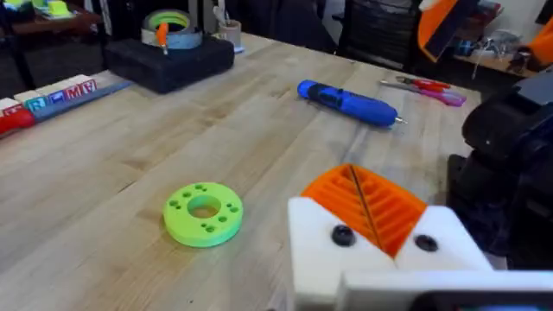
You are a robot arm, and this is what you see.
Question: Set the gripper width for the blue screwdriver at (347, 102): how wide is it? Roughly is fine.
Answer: 2 in

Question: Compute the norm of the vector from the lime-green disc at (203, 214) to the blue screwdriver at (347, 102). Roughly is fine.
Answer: 15 in

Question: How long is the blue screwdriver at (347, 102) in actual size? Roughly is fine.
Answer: 8 in

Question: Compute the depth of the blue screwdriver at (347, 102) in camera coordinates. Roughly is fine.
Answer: 24 in

